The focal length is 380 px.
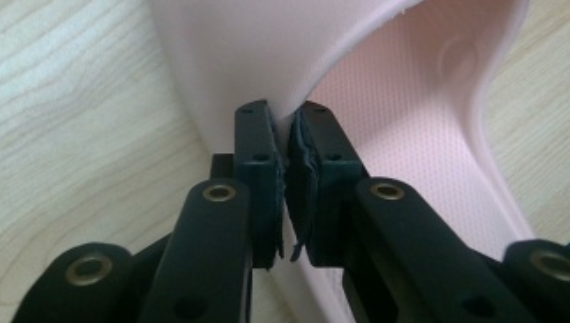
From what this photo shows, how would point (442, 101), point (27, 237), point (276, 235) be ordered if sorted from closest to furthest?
point (276, 235), point (27, 237), point (442, 101)

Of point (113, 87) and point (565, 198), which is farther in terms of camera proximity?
point (565, 198)

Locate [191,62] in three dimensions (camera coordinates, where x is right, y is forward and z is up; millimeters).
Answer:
(-39, 154, 41)

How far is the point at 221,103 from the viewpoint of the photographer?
14.4 centimetres

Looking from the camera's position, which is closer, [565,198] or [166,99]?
[166,99]

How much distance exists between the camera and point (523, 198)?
19.0cm

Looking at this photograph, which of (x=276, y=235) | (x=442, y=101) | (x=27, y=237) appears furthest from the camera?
(x=442, y=101)

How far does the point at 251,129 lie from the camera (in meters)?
0.10

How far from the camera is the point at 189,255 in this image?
0.202 feet

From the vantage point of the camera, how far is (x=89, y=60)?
15.5 cm

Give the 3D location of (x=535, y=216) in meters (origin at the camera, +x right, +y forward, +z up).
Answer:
(0.117, 0.190, -0.025)

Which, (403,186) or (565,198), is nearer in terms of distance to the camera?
(403,186)

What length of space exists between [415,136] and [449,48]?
0.04 metres

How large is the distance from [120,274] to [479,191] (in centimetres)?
17.0

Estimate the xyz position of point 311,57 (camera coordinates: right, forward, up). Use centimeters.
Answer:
(0.7, 10.5, 2.9)

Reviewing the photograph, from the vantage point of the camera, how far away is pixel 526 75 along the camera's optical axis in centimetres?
19.5

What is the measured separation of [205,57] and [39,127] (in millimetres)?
75

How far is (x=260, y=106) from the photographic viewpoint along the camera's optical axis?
116mm

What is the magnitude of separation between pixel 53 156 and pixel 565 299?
165 millimetres

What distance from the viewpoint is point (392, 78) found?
0.18m

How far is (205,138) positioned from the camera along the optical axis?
0.16 meters

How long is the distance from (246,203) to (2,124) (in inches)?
5.22

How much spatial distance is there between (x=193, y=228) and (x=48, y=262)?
11.6cm
